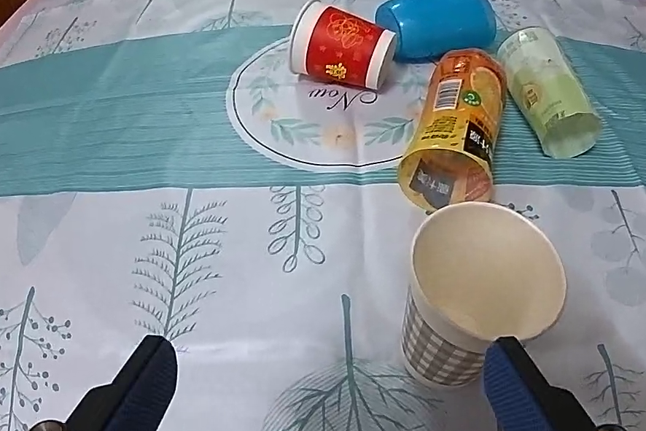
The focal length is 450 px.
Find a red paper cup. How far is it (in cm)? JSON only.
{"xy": [340, 50], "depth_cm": 34.4}
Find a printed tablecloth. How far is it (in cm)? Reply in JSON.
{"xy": [183, 254], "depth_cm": 29.2}
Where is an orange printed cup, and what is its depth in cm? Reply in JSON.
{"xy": [455, 135], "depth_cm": 26.5}
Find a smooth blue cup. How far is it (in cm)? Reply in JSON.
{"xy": [436, 23], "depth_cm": 37.3}
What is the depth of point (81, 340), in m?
0.256
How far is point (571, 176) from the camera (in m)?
0.326
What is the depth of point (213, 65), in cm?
41.6
